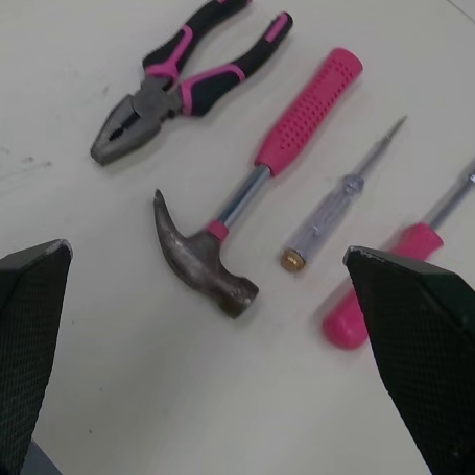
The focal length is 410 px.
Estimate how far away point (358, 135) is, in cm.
24.9
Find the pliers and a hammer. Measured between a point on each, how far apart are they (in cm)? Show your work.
Pliers: at (134, 120), depth ~ 22.0 cm
Hammer: at (192, 256), depth ~ 20.5 cm
Offset in the image plane ~ 7.8 cm
Depth offset = 22.0 - 20.5 = 1.5 cm
Distance = sqrt(offset in the image plane**2 + depth offset**2) = sqrt(7.8**2 + 1.5**2) = 7.9 cm
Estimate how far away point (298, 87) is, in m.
0.252
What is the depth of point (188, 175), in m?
0.229
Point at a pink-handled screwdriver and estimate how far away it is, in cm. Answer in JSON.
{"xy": [345, 329], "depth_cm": 19.9}
